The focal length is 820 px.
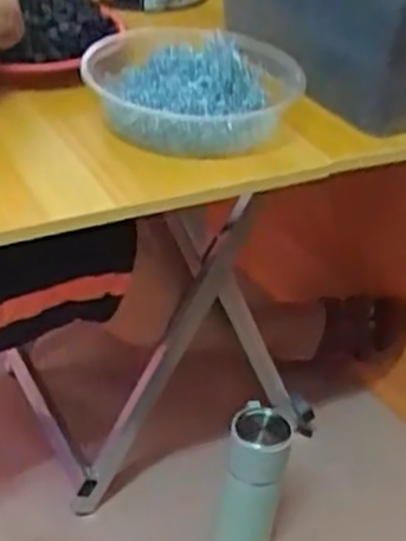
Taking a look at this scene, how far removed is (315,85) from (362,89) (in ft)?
0.248

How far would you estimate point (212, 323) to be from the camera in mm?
1122

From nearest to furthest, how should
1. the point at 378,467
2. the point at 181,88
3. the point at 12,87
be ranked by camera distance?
the point at 181,88
the point at 12,87
the point at 378,467

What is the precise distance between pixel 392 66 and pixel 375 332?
62.6cm

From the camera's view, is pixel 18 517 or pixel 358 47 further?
pixel 18 517

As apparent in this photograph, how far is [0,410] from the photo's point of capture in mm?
1243

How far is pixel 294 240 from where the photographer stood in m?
1.193

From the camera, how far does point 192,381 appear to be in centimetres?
119.2

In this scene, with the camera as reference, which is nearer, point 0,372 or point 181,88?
point 181,88

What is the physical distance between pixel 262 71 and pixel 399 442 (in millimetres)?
648

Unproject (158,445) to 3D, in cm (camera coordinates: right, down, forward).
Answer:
(-6.9, 26.9, 123.8)

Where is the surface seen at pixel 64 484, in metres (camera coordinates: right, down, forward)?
(-0.182, 0.281, 1.049)

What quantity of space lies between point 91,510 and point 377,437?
455 mm

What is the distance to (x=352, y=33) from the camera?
2.650ft

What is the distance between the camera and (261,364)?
1131mm

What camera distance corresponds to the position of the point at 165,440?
4.060ft

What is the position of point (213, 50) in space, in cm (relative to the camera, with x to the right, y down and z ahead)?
(0.9, -19.6, 76.6)

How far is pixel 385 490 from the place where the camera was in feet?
3.780

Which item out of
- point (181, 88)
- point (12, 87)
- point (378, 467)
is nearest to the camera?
point (181, 88)

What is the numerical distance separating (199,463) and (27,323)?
38.8 centimetres

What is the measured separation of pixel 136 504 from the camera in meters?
1.064

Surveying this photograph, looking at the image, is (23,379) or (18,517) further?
(23,379)

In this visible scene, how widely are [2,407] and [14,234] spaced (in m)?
0.725
